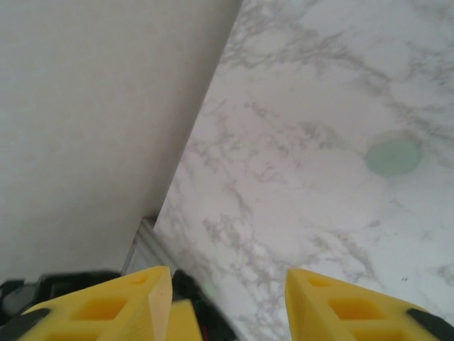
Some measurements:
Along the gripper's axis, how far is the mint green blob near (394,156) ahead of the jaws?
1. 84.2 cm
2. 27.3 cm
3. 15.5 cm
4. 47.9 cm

2

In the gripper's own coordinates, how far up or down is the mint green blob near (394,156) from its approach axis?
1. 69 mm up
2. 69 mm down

2

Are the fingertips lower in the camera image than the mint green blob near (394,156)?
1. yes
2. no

1

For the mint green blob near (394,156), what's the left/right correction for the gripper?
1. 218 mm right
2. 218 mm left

1

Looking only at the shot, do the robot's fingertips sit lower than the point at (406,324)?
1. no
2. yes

1

